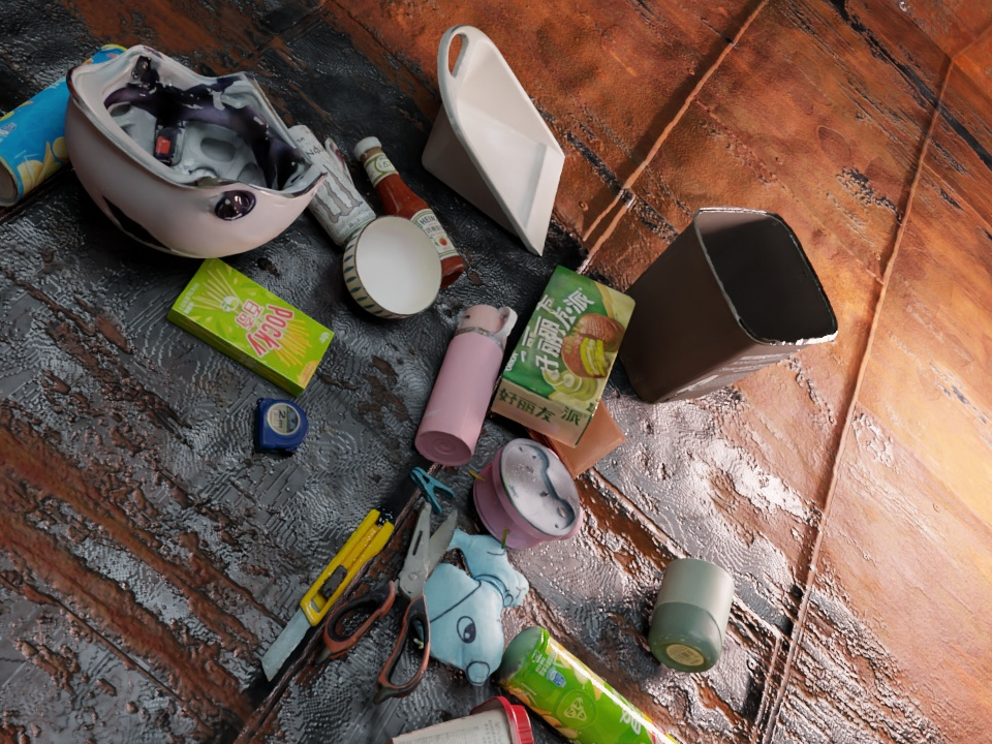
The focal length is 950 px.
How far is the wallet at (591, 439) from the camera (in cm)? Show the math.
Opposite edges: (540, 442), (604, 402)
Real size across the view ≈ 9.3 cm
Size in the image = sqrt((604 - 540)^2 + (442 - 402)^2) = 75 px
Depth = focal length * real size / size in the image = 950 * 9.3 / 75 = 117.8 cm
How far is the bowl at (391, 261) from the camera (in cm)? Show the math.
Opposite edges: (391, 216), (391, 318)
Real size across the view ≈ 11.7 cm
Size in the image = 318 - 216 = 102 px
Depth = focal length * real size / size in the image = 950 * 11.7 / 102 = 109.0 cm
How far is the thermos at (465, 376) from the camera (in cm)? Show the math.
Opposite edges: (490, 305), (437, 463)
Real size across the view ≈ 18.9 cm
Size in the image = sqrt((490 - 437)^2 + (463 - 305)^2) = 167 px
Depth = focal length * real size / size in the image = 950 * 18.9 / 167 = 107.5 cm
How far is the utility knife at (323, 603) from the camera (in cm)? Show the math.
Opposite edges: (387, 516), (262, 670)
Real size across the view ≈ 19.1 cm
Size in the image = sqrt((387 - 262)^2 + (670 - 516)^2) = 198 px
Depth = focal length * real size / size in the image = 950 * 19.1 / 198 = 91.6 cm
